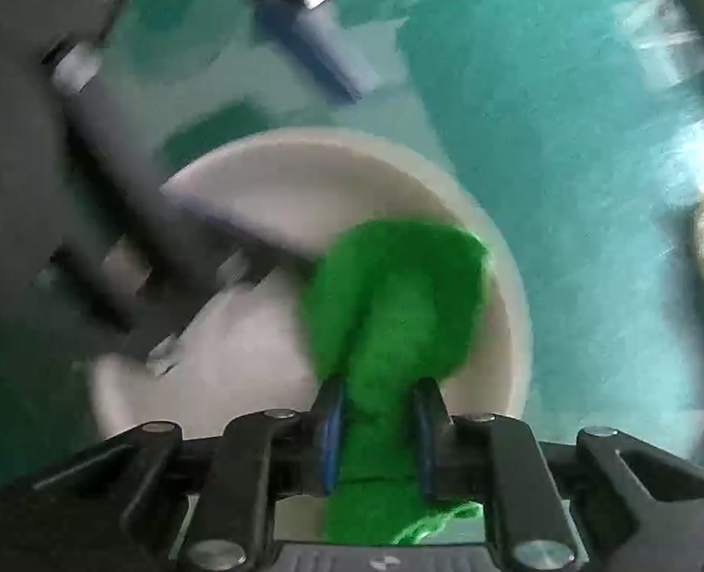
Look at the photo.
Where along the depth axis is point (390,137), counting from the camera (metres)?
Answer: Roughly 0.143 m from the viewpoint.
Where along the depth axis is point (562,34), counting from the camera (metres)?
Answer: Roughly 0.161 m from the viewpoint.
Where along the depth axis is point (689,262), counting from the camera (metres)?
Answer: Roughly 0.158 m from the viewpoint.
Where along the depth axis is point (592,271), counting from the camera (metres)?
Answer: Roughly 0.149 m from the viewpoint.
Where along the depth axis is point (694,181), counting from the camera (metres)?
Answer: Roughly 0.163 m from the viewpoint.
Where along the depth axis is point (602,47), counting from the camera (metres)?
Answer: Roughly 0.164 m from the viewpoint.
